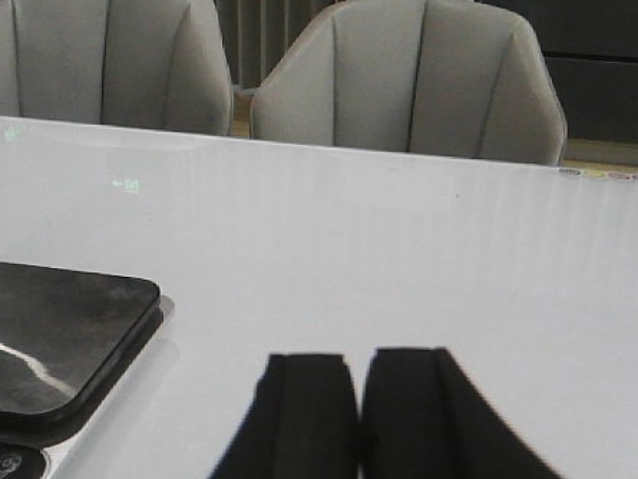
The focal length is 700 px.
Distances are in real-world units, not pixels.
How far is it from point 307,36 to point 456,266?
652mm

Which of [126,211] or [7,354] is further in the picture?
[126,211]

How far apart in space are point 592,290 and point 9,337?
0.427 meters

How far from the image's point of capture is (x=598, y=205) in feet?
2.436

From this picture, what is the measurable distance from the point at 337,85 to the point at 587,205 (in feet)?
1.728

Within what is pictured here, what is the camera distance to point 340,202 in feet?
2.375

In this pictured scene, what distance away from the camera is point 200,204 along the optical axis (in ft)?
2.314

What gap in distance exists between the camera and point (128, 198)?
0.710 meters

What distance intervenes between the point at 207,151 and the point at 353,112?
370mm

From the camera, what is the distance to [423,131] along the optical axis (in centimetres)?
115.6

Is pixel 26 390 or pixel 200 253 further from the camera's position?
pixel 200 253

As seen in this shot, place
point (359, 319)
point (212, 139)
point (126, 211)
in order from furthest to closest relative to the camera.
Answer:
1. point (212, 139)
2. point (126, 211)
3. point (359, 319)

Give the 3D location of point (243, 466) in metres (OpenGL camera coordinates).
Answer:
(-0.009, -0.027, -0.084)

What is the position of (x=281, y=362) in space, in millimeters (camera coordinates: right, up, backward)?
(-6, -19, -109)

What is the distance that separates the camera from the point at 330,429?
0.091 m

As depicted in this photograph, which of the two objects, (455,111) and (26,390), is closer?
(26,390)

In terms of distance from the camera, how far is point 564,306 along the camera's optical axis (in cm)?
54.5

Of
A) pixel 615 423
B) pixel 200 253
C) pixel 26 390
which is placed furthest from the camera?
pixel 200 253

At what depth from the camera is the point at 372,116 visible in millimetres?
1161

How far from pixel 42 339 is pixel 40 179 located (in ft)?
1.269

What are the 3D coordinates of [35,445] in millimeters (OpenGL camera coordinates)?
(-136, -98, -350)

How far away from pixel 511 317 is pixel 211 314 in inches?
8.70

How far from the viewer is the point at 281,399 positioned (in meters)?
0.098
